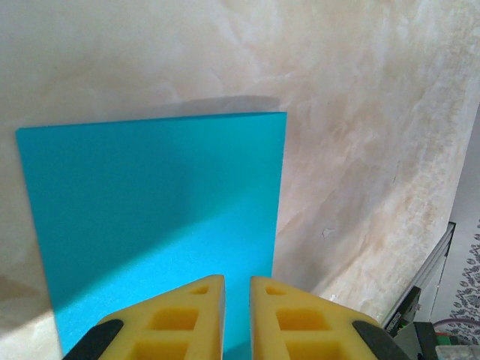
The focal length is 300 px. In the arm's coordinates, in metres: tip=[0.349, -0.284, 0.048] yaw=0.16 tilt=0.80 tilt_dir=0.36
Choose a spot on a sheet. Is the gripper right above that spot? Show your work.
Sheet: pixel (150, 210)
Going straight down, the gripper lands at: (182, 254)
Error right in the image ~ -0.012 m
Error up in the image ~ 0.022 m
Image right, in the arm's axes = (cos(yaw), sin(yaw)) = (cos(0.16), sin(0.16)) = (0.987, 0.159)
Image up, in the arm's axes = (-sin(yaw), cos(yaw)) = (-0.159, 0.987)
Move = error right * image right + error up * image up = -0.012 * (0.987, 0.159) + 0.022 * (-0.159, 0.987) = (-0.015, 0.020) m
Target = tip + move = (0.349, -0.284) + (-0.015, 0.020) = (0.334, -0.264) m
Distance to move = sqrt((-0.015)**2 + 0.020**2) = 0.025 m
Lined up (within 0.02 m)? 0.025 >= 0.02, so no
